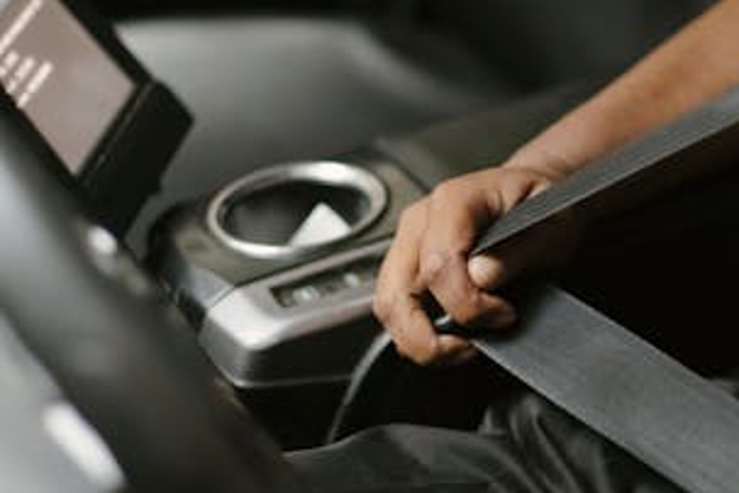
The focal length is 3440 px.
> The cup holder at pixel column 296, row 208 vs the point at column 64, row 450: how much deeper into the scene is the first in m?
0.54
> Give me the range from the camera to the point at column 410, row 298. I need it in m.
1.59
> Check: the point at column 474, row 1 nearer than 5 m to camera? True or false?
True.
> how far is the cup holder at pixel column 296, row 208 from the point at column 425, row 23 in real life
I need it in m.
0.43
> Say whether the point at column 425, row 23 is located less than 5 m from the camera that shot this. True or false?
True.
